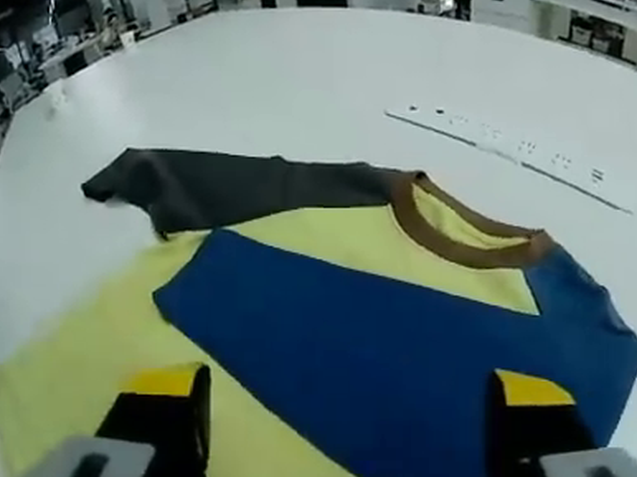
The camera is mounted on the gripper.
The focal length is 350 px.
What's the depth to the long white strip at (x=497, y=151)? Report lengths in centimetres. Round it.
31
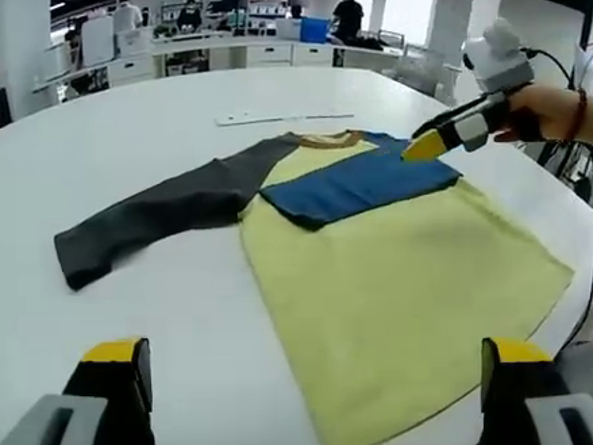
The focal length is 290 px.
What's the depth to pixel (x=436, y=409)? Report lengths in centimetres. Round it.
15
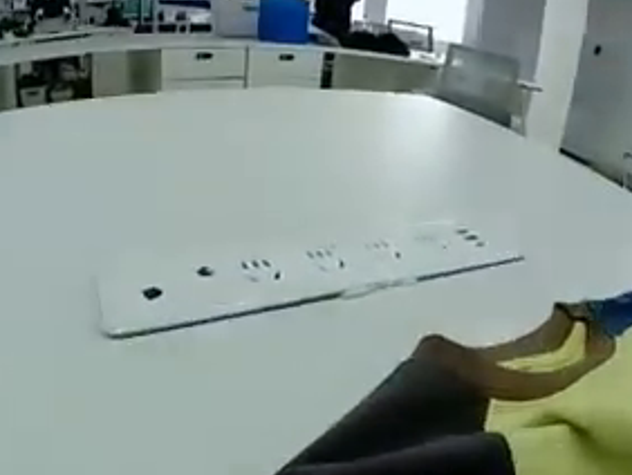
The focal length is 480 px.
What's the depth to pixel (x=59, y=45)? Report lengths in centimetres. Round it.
202
